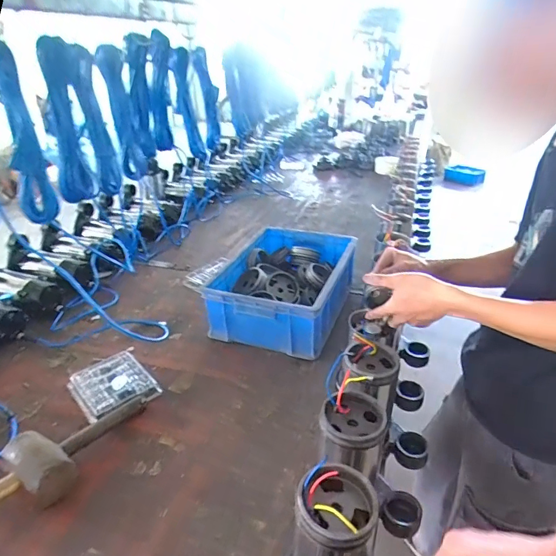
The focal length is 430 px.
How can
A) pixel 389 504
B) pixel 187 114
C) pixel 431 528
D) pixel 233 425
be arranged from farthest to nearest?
pixel 187 114
pixel 431 528
pixel 233 425
pixel 389 504

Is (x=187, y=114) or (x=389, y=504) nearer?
(x=389, y=504)

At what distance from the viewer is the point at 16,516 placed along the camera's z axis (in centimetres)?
68.7

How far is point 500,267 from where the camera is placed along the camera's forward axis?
2.816ft

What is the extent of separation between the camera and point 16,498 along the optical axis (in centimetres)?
69.9

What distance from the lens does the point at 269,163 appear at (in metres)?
2.636

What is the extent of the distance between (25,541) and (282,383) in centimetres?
49.8

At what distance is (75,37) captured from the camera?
118.3 centimetres

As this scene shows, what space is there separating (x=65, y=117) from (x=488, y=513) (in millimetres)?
1202

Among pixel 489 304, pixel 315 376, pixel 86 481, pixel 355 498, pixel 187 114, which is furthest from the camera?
pixel 187 114

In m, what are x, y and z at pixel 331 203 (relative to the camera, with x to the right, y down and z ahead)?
(0.255, -0.355, 2.029)

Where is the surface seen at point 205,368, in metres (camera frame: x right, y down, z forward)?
(-0.166, 0.206, 0.988)

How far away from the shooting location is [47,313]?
1.201 meters

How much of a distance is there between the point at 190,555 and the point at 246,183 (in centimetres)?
189.0

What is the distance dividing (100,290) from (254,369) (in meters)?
0.606

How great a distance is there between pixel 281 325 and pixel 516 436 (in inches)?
19.62

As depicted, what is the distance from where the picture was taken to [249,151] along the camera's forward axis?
8.852ft

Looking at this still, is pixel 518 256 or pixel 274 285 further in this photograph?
pixel 274 285

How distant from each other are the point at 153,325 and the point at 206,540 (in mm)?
607

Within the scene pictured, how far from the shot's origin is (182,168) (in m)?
2.071

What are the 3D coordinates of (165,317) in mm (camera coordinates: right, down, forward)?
(-306, 107, 1182)

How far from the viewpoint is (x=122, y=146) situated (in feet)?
4.011

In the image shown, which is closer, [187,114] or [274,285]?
[274,285]
